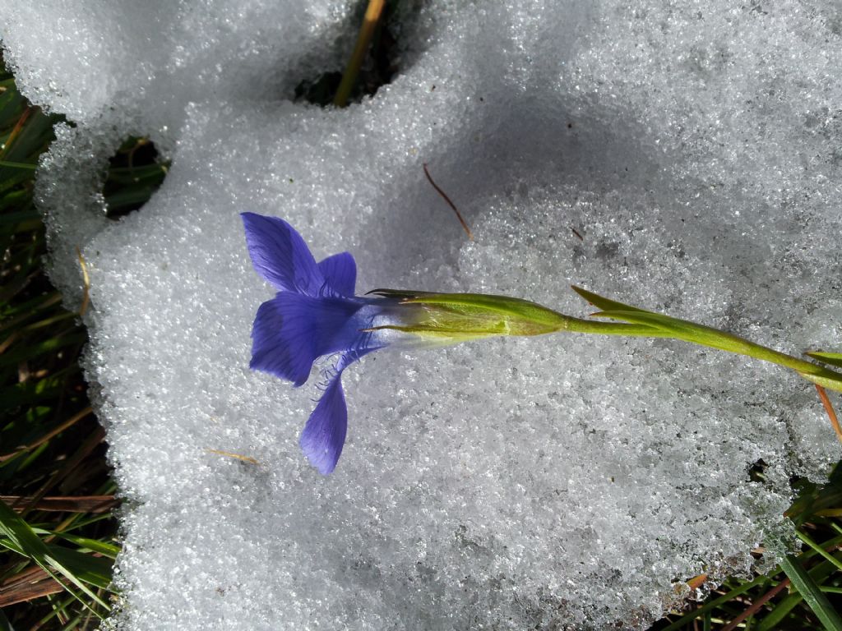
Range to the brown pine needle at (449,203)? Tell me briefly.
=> Close to 7.5 in.
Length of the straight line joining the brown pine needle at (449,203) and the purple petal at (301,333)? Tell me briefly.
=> roughly 1.9 in
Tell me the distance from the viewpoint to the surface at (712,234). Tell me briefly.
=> 7.2 in, roughly.
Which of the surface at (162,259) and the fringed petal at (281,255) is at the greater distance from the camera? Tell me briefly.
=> The surface at (162,259) lies farther out.
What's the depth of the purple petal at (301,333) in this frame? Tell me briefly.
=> Estimated at 6.1 in.
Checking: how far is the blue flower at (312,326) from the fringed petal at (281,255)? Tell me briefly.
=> Just about 0.5 in.
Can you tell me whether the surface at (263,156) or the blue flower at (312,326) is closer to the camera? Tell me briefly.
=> The blue flower at (312,326) is nearer the lens.
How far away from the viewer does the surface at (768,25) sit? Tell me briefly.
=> 7.1 in, roughly.
